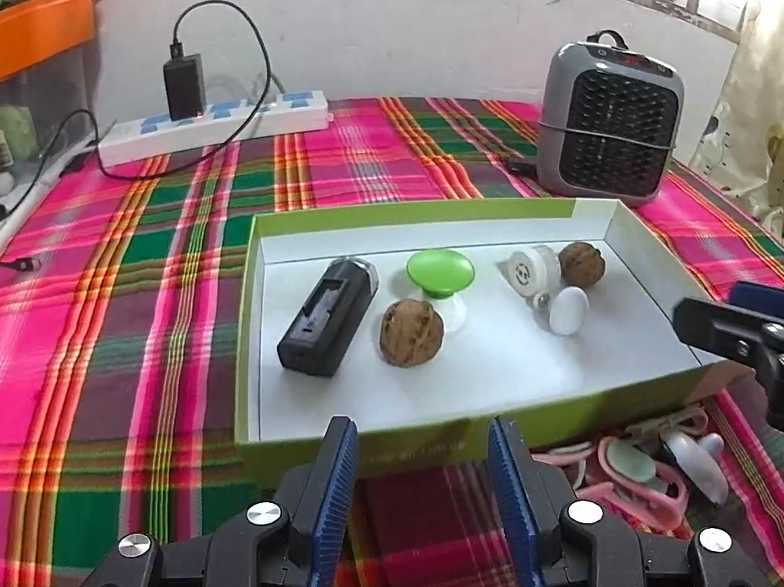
If a card slides sideways across the lens and the walnut is still visible after the grey fan heater is hidden, which side did the card come from, left or right? Return JSON. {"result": "right"}
Would the white power strip lead if the white power strip and the walnut got reeled in toward the camera together? Return JSON. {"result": "no"}
To centre the white power strip by extending the frame, which side should I extend, left or right? Return JSON. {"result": "left"}
If the arm must approach the walnut from the side without crossing over the grey fan heater in the image, should it come from the left or right? Return JSON. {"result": "left"}
Is it correct to say that the white power strip sits farther from the camera than the green-topped suction knob? Return JSON. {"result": "yes"}
If the picture were rotated 270 degrees clockwise, would the green-topped suction knob appear above or below the white power strip? Return JSON. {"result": "above"}
